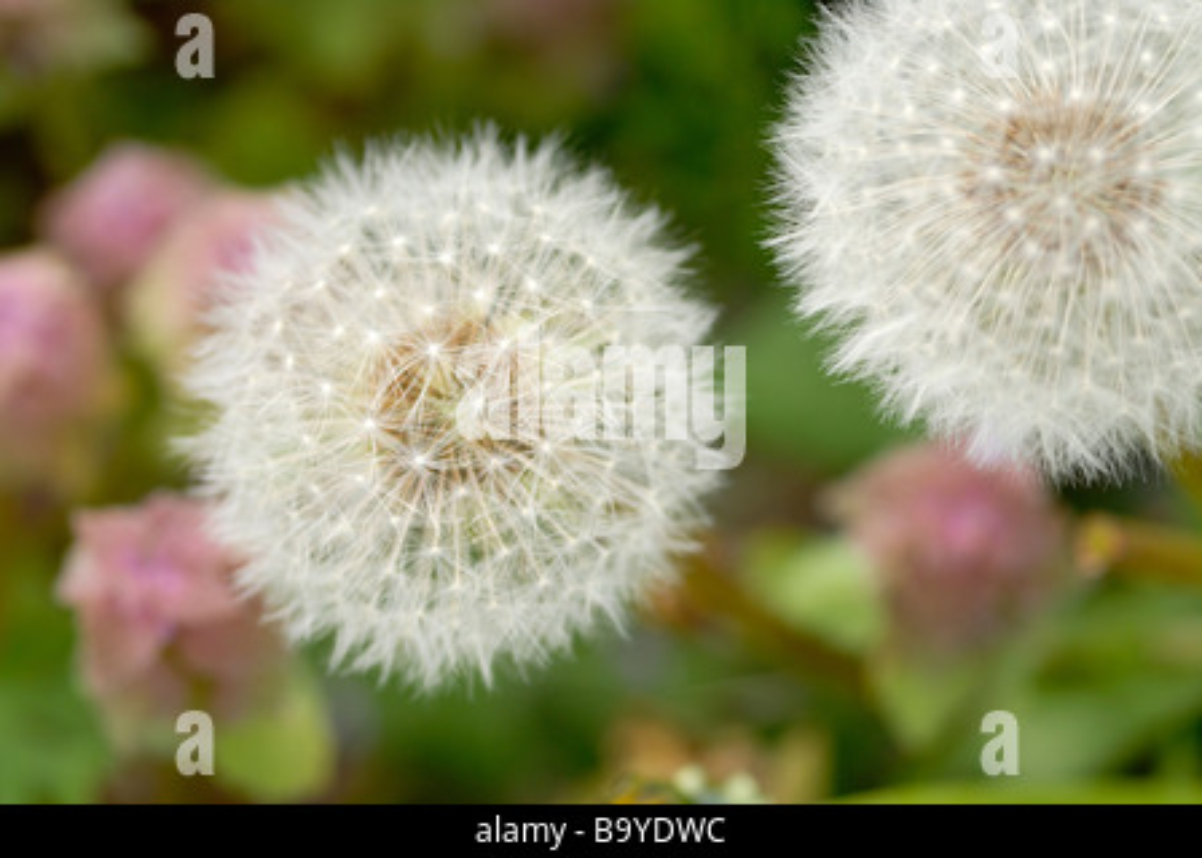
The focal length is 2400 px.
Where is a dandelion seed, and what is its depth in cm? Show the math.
Pixel: (411, 379)
Edges: (411, 679), (486, 132)
Size in pixels = sqrt((486 - 411)^2 + (679 - 132)^2) = 552 px
Physical size: about 4.5 cm
Distance from the camera = focal length * physical size / size in pixels = 2400 * 4.5 / 552 = 19.6 cm
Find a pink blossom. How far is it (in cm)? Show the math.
Pixel: (162, 612)
Edges: (97, 510), (226, 711)
Size in pixels = sqrt((226 - 97)^2 + (711 - 510)^2) = 239 px
Physical size: about 2.1 cm
Distance from the camera = focal length * physical size / size in pixels = 2400 * 2.1 / 239 = 21.1 cm
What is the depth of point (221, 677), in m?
0.220
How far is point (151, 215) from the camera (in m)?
0.249
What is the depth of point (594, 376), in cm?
19.2
